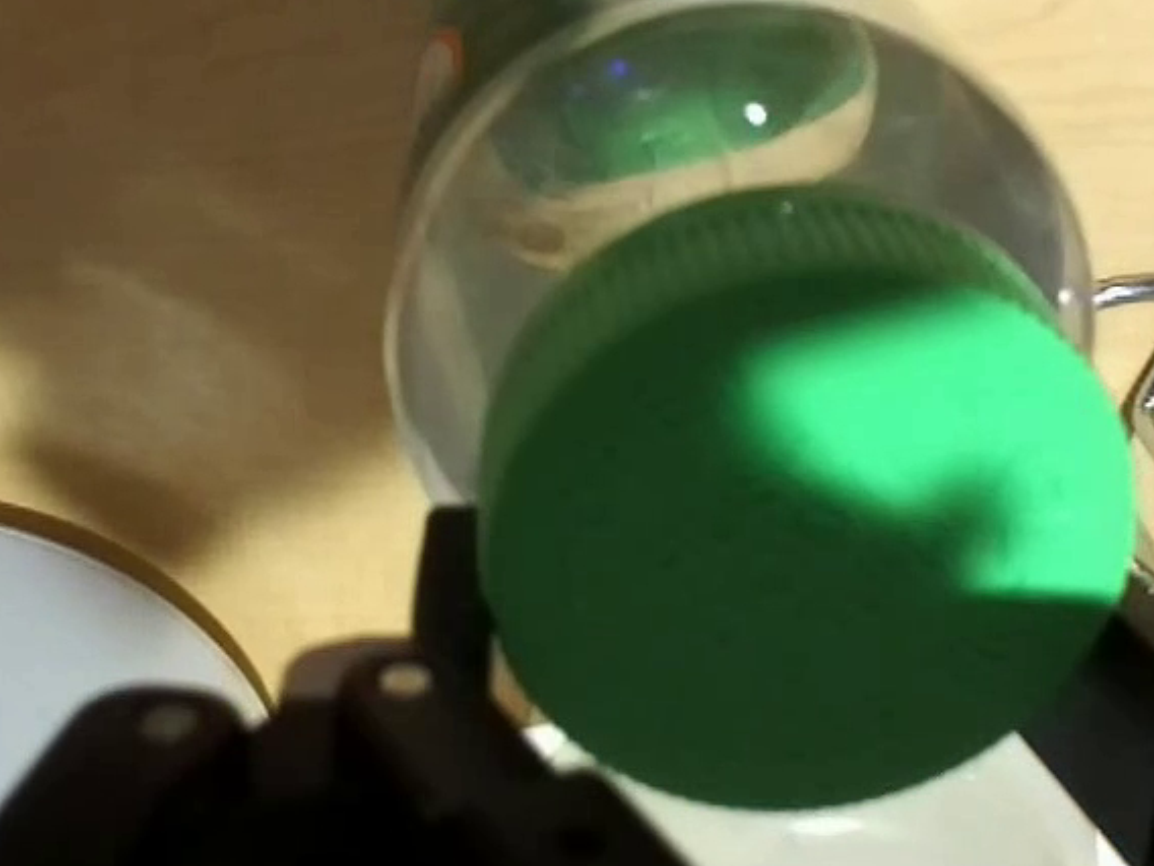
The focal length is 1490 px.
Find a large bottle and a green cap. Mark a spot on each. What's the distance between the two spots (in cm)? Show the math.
Large bottle: at (750, 397), depth ≈ 12.4 cm
Green cap: at (805, 543), depth ≈ 13.0 cm
Gap across the image ≈ 1.4 cm
Depth gap = 13.0 - 12.4 = 0.6 cm
Straight-line distance = √(gap across the image² + depth gap²) = √(1.4² + 0.6²) = 1.5 cm
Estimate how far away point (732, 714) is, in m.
0.138
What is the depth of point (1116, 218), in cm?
49.7
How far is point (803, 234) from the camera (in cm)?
12.3
